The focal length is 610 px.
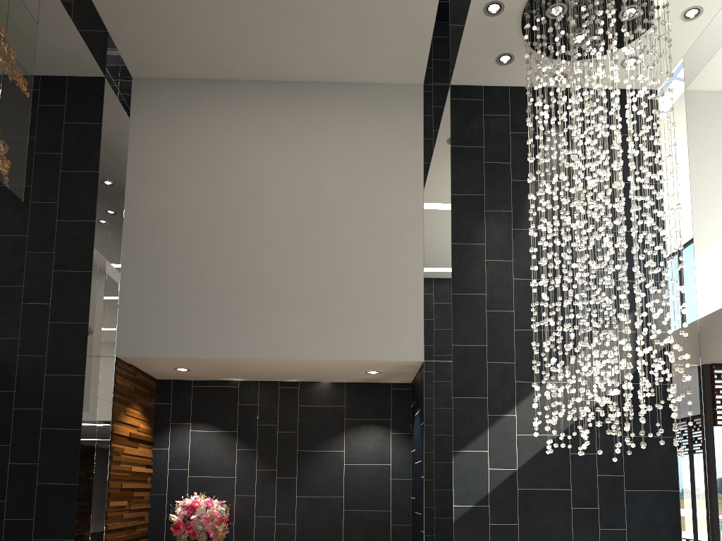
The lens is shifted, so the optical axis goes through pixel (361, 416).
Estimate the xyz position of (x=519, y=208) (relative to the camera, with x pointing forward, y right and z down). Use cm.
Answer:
(660, 173, -226)

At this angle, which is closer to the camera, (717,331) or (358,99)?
(717,331)

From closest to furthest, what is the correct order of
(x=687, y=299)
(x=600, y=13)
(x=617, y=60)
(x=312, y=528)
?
(x=600, y=13) → (x=617, y=60) → (x=687, y=299) → (x=312, y=528)

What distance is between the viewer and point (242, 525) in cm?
740

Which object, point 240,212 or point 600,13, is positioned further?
point 240,212

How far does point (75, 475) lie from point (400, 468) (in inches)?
144

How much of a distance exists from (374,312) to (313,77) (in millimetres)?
2712

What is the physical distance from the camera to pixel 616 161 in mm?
5538

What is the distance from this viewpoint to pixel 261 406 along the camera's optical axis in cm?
758

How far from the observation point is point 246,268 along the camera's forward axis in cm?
645

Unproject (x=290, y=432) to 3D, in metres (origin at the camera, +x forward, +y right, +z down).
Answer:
(7.55, -0.88, 0.20)

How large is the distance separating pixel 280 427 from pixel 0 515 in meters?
3.12

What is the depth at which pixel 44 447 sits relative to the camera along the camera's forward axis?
6183mm

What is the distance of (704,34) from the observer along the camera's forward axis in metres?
5.97

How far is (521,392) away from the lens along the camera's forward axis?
6.35 m

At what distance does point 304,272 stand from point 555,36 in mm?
3403

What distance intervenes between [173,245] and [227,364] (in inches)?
54.1

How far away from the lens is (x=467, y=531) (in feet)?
20.2

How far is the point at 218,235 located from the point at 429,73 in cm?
288

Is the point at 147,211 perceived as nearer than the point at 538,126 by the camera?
No

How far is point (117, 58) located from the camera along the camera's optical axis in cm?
640

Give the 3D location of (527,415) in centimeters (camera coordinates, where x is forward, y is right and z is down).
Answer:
(632, 173, 0)

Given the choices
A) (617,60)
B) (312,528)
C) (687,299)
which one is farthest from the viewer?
(312,528)
